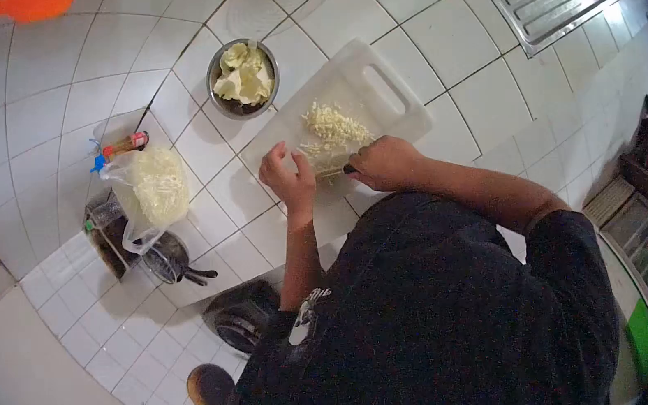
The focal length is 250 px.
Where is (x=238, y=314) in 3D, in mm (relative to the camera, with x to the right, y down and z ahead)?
(-324, 436, 873)

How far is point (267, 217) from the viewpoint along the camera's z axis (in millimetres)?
642

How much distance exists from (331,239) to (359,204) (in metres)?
0.108

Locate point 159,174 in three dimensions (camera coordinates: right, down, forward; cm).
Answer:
(-42.9, -7.3, 55.8)

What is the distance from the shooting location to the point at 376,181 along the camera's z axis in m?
0.407

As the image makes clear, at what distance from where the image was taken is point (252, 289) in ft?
2.842

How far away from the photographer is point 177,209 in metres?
0.627

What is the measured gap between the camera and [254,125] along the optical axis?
1.766 feet

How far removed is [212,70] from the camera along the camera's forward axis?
1.428ft

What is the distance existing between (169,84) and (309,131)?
0.419 metres

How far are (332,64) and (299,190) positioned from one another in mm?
257

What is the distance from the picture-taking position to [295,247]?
502 mm

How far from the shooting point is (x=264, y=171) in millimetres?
506

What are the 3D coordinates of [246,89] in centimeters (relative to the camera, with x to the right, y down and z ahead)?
(-15.2, -22.6, 45.0)

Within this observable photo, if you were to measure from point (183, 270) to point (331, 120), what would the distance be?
692 millimetres

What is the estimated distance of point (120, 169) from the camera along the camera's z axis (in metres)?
0.494
